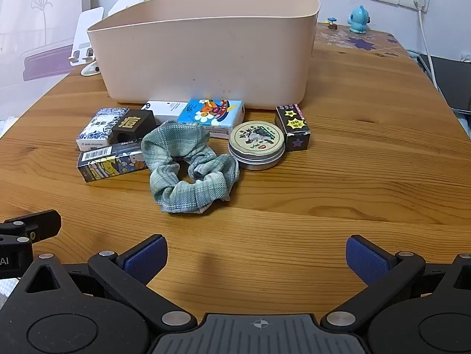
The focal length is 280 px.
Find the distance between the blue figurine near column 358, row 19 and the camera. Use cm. 57.2 cm
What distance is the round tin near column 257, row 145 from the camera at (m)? 0.254 m
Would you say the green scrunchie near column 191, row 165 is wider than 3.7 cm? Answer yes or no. yes
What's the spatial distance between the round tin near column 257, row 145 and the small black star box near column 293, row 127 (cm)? 4.3 cm
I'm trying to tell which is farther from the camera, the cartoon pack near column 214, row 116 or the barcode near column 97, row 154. the cartoon pack
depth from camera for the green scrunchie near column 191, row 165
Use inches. 9.4 in
